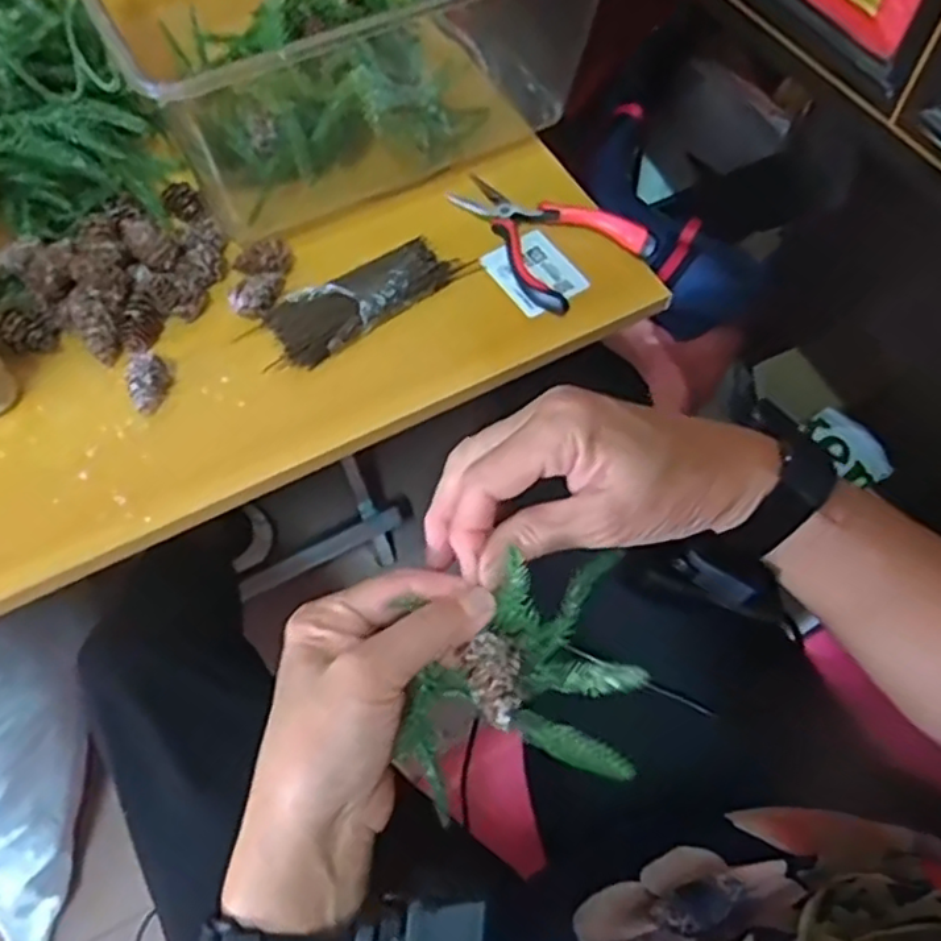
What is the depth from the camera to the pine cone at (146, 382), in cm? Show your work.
Edge pixels: (149, 350), (149, 414)
Real span across the view ≈ 3.7 cm
Apparent span = 414 − 350 = 64 px
Focal length ≈ 810 px
Distance = focal length × real span / apparent span = 810 × 3.7 / 64 = 46.8 cm
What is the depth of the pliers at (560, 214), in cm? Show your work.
Edge pixels: (463, 195), (561, 315)
Real span across the view ≈ 10.2 cm
Apparent span = √((561 − 463)² + (315 − 195)²) = 155 px
Distance = focal length × real span / apparent span = 810 × 10.2 / 155 = 53.3 cm
